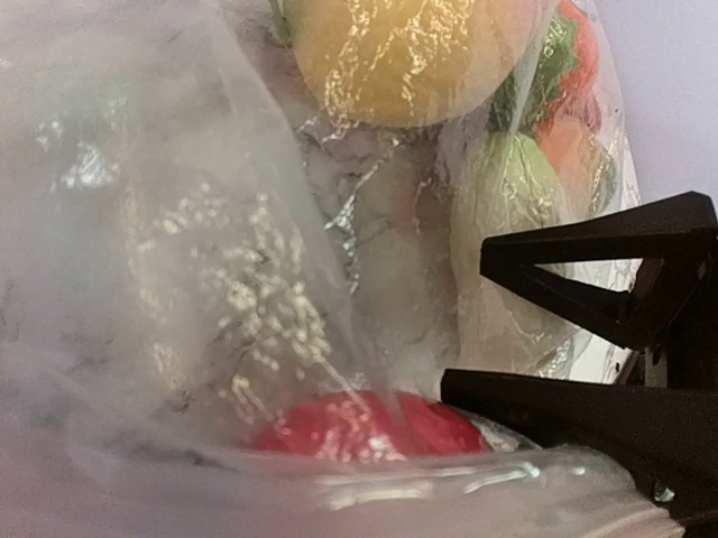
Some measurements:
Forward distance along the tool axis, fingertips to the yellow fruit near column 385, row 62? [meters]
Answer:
0.040
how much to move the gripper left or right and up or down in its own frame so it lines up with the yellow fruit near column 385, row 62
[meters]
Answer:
right: 0.004, up: 0.102
